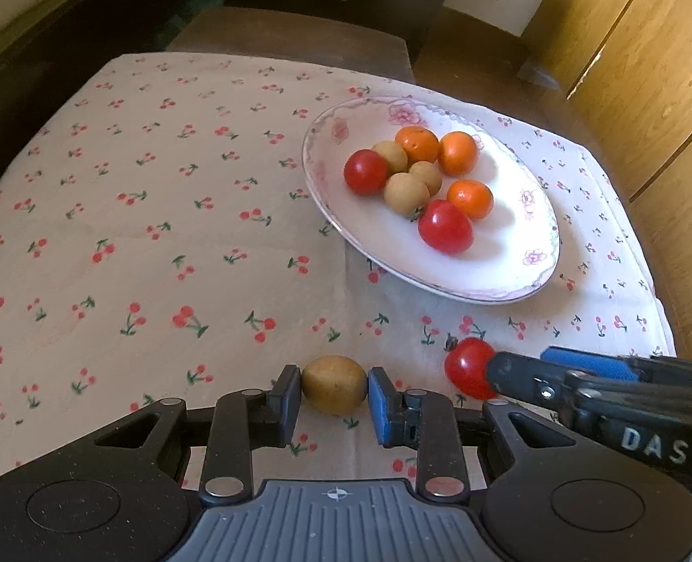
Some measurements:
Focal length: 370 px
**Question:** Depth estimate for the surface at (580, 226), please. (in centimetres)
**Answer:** 30.1 cm

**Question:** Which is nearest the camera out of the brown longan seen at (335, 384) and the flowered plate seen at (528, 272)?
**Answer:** the brown longan

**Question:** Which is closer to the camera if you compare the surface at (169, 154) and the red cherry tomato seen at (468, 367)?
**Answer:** the red cherry tomato seen at (468, 367)

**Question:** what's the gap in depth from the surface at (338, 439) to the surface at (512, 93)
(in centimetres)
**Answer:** 82.1 cm

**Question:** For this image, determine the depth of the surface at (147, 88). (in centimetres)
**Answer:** 26.1 cm

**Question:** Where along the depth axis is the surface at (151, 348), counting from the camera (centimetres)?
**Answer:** 16.2 cm

